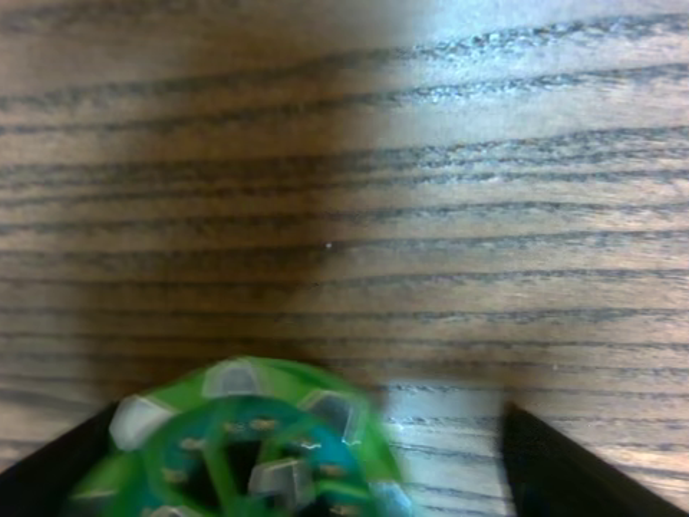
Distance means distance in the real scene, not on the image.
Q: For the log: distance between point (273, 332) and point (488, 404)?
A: Roughly 46 mm in a straight line.
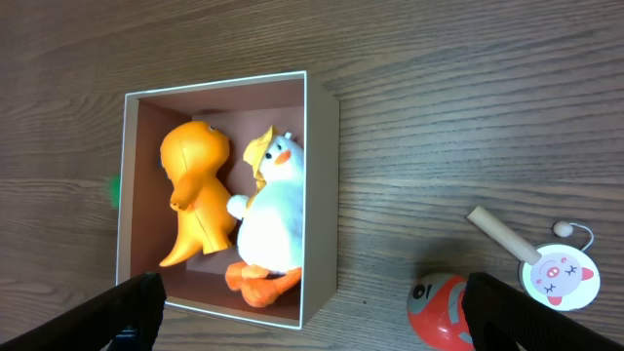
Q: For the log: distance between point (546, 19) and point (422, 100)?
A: Roughly 115 mm in a straight line.
